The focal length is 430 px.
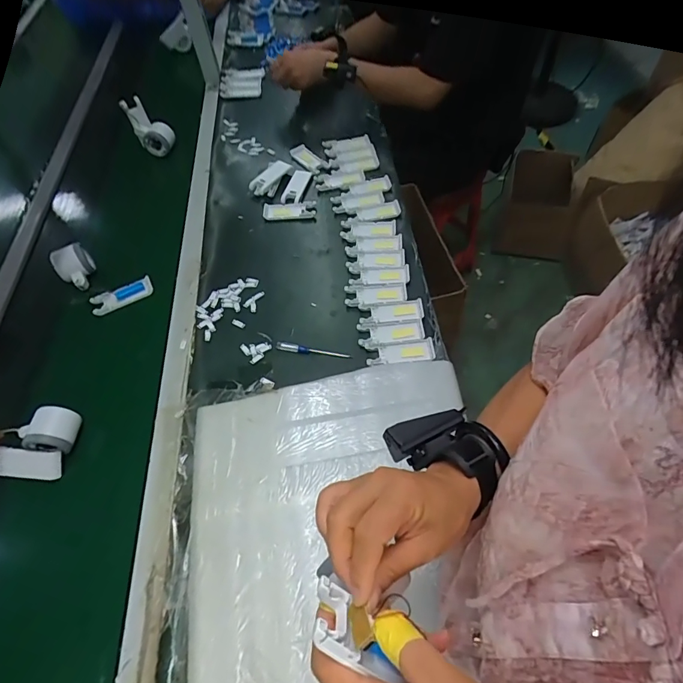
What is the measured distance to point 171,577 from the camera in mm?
508

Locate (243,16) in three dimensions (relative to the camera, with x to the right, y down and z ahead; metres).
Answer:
(-0.305, -1.016, 1.332)

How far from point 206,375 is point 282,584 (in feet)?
1.06

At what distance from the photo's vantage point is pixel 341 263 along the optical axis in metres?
0.77

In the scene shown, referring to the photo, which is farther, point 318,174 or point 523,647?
point 318,174

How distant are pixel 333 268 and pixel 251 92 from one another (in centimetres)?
64.6

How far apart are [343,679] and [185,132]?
3.658ft

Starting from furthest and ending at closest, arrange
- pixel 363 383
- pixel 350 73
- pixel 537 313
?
pixel 537 313 > pixel 350 73 > pixel 363 383

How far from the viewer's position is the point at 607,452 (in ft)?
0.79

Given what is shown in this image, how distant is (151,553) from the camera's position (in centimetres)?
52.8

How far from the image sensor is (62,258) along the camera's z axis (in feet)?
2.48

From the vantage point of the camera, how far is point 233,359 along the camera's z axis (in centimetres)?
68.6

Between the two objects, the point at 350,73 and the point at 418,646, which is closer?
the point at 418,646

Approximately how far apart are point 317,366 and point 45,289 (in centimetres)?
51.4

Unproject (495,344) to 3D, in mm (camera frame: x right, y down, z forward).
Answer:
(573, 10, 1586)

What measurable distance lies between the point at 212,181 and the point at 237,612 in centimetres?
77.7

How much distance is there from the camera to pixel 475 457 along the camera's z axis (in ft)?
1.12

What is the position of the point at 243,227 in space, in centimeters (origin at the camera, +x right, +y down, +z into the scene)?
(-19.1, -22.3, 83.5)

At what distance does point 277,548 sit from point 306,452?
0.402 feet

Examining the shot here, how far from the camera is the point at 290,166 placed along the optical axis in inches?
35.62

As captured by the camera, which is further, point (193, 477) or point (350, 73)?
point (350, 73)

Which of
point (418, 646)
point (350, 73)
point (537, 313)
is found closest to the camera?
point (418, 646)

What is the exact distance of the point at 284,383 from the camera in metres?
0.64
